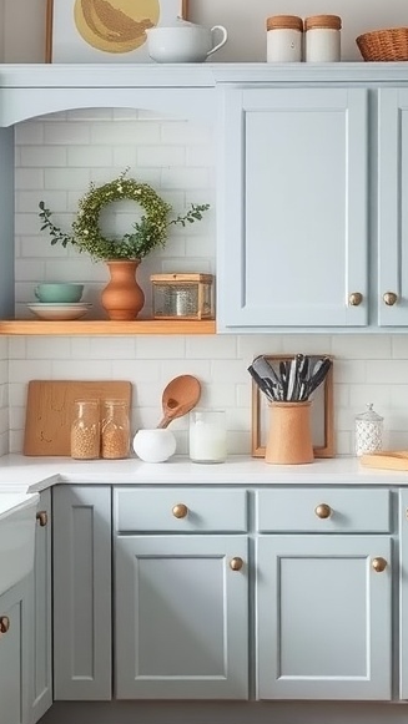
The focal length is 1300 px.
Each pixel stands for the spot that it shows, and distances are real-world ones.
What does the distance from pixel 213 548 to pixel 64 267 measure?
1.25 m

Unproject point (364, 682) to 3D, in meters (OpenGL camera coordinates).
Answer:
(0.53, -1.05, -4.28)

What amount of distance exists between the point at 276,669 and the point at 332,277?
1.32 metres

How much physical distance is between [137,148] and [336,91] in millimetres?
811

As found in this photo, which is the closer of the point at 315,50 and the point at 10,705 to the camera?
the point at 10,705

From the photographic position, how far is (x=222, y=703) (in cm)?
439

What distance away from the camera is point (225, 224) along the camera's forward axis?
14.5ft

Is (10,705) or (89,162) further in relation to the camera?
(89,162)

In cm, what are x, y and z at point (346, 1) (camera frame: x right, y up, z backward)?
(52, 131, -472)

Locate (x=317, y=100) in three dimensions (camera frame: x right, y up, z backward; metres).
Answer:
(0.38, 0.89, -4.40)

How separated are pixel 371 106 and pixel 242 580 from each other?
1.65 m

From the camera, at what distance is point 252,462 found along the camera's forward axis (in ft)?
15.1

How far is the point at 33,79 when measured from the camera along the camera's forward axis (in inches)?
179

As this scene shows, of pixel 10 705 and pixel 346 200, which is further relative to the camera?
pixel 346 200

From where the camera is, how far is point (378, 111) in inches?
173

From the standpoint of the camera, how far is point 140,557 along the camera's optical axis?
4289 mm

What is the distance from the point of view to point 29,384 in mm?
4844

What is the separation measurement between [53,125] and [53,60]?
0.82 feet

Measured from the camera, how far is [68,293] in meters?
4.65

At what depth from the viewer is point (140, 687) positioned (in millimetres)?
4293

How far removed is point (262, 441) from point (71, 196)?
1.15 metres
